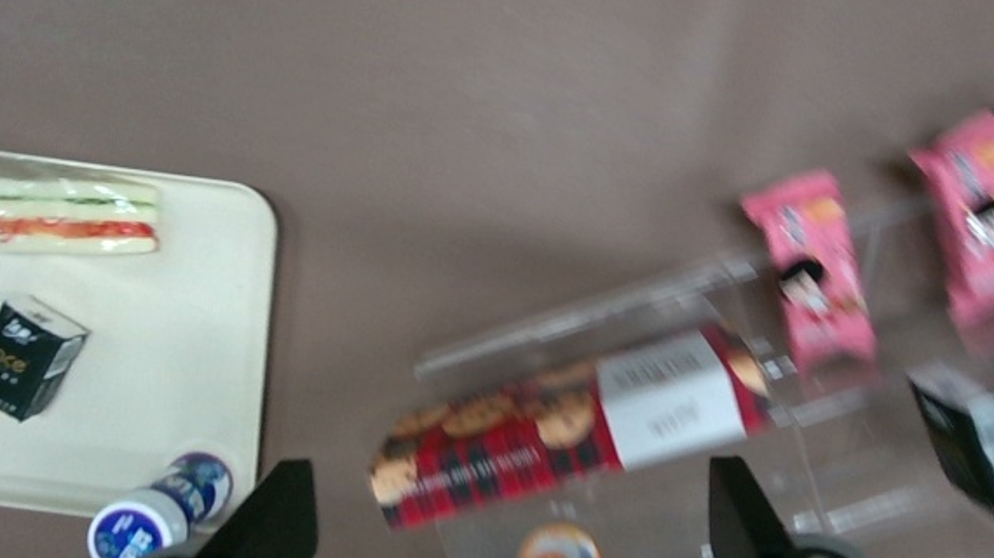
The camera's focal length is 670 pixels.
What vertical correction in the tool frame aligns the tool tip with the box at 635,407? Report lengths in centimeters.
7.6 cm down.
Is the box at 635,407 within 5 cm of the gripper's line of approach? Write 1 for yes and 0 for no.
0
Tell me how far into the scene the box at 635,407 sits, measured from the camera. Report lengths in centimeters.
38.7 cm.
